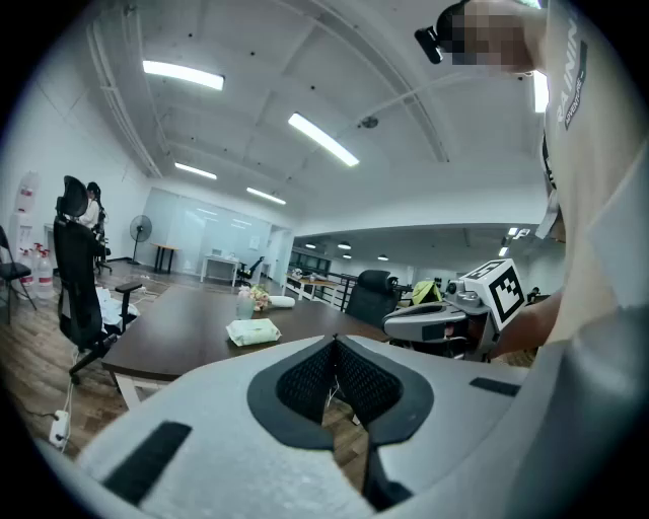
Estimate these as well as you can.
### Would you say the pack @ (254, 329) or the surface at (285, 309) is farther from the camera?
The surface at (285, 309).

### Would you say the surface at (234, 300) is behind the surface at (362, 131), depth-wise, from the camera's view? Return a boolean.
False

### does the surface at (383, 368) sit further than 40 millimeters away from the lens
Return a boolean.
True

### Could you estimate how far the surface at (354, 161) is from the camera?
2205 millimeters.

